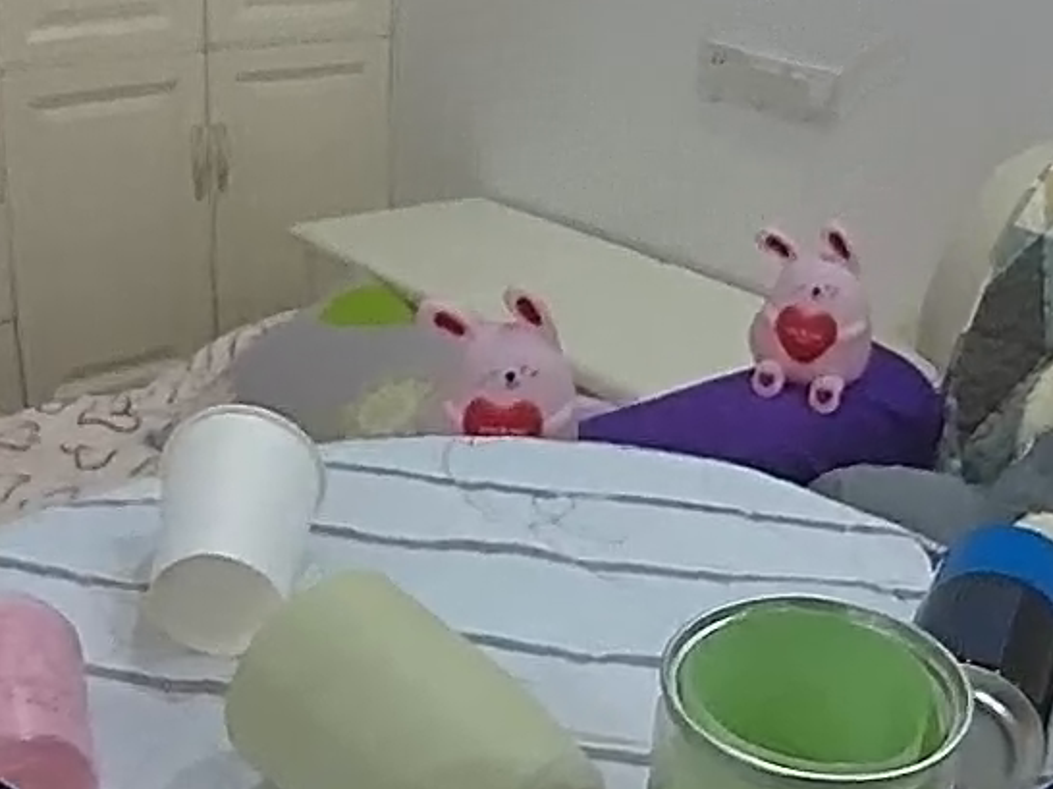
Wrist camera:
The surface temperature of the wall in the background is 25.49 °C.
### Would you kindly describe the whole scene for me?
A rounded surface with a pale striped covering holds a white cup, a pale green cylindrical item lying on its side, and a glass mug that looks green inside, with a pink item at the left edge. Behind it are two pink rabbit toys holding red hearts, one of them sitting on something purple. Cream cabinets and a plain wall with a pale fixture are in the background.

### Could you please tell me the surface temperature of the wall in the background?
The wall's surface temperature is 25.49 °C.

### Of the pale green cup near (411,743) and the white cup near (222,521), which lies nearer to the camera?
The pale green cup.

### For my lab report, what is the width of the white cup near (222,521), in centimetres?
Approximately 6.0 centimetres.

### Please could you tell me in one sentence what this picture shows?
It shows cups and a mug on a striped surface in a room, with two pink rabbit toys and cream cabinets behind.

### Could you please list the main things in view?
Cups, glass mug, two rabbit toys, striped table, cabinets

